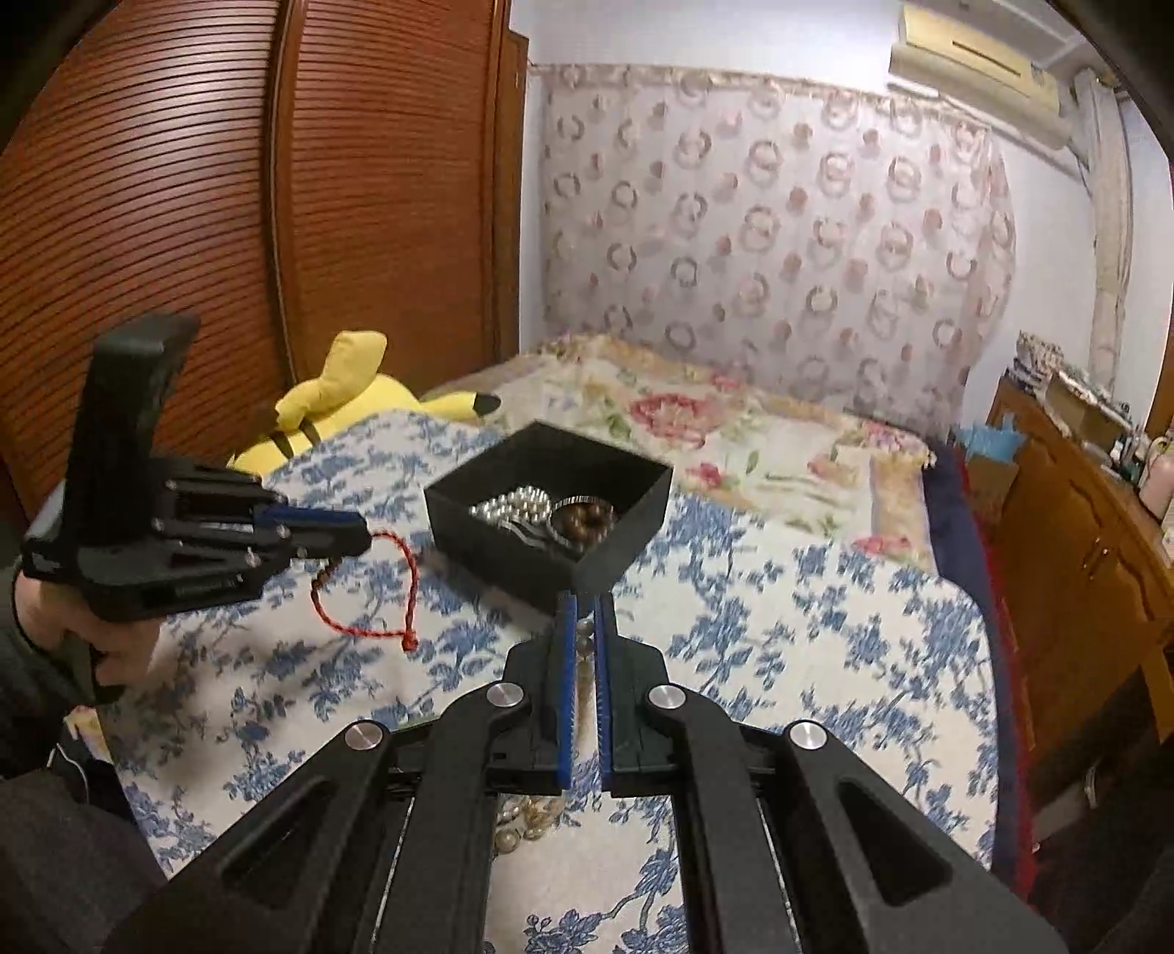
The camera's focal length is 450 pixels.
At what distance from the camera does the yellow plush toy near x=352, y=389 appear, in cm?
Depth: 69.6 cm.
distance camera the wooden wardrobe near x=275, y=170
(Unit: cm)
55.8 cm, roughly.
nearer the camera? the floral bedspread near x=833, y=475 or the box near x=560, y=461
Going with the box.
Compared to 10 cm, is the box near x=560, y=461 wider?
yep
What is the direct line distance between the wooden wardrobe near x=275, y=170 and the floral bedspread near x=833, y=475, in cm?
141.5 cm
